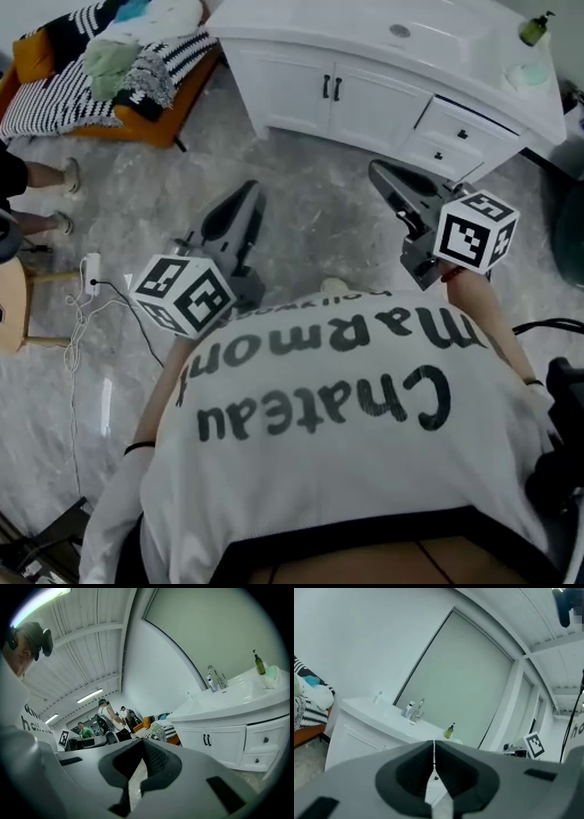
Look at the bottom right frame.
(1) Checking: how far is the cabinet located at (352, 734) from my camera right now? Give it in inches. Digits only.
Solution: 19.5
(2) is the camera less than 23 inches away from the spot at (485, 615)
Yes or no?
Solution: No
(3) Of the two, the spot at (462, 690) and the spot at (367, 750), which one is farther back?
Solution: spot at (462, 690)
